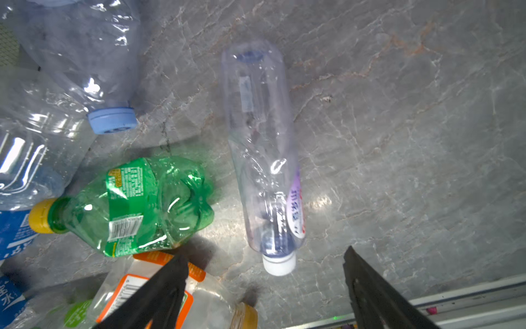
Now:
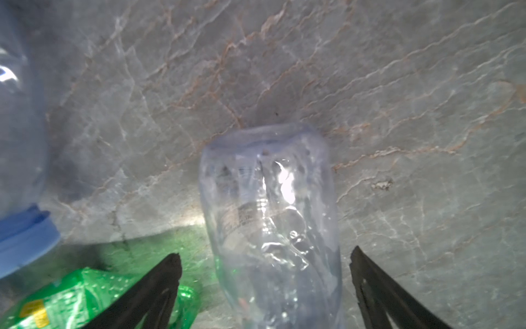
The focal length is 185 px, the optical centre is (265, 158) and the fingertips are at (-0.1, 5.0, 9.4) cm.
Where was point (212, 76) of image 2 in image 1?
[227, 35]
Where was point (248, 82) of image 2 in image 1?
[245, 38]
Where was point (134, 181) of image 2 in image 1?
[179, 100]
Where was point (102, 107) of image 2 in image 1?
[166, 55]
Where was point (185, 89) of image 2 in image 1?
[212, 43]
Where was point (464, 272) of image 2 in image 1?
[391, 164]
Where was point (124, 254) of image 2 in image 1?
[166, 154]
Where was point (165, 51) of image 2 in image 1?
[203, 23]
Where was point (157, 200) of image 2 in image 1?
[191, 113]
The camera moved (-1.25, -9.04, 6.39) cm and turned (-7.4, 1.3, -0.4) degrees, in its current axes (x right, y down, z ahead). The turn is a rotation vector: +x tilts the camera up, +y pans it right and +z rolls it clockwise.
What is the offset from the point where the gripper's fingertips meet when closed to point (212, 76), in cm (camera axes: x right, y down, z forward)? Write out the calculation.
Same point in image 1: (227, 35)
Lens distortion: small, but non-square pixels can throw off triangulation
Depth ≈ 9.1 cm
Right of the camera ≈ -2.6 cm
Down from the camera ≈ -3.8 cm
Offset = (right, down, depth) - fingertips = (-2.6, -3.8, 9.1) - (-0.1, 5.0, 9.4) = (-2.5, -8.8, -0.3) cm
If I closed now, would that point be between the fingertips? no
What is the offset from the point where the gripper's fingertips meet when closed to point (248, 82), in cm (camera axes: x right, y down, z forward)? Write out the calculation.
Same point in image 1: (245, 38)
Lens distortion: small, but non-square pixels can throw off triangulation
Depth ≈ 9.2 cm
Right of the camera ≈ -0.9 cm
Down from the camera ≈ -3.5 cm
Offset = (right, down, depth) - fingertips = (-0.9, -3.5, 9.2) - (-0.1, 5.0, 9.4) = (-0.8, -8.5, -0.2) cm
If I closed now, would that point be between the fingertips? no
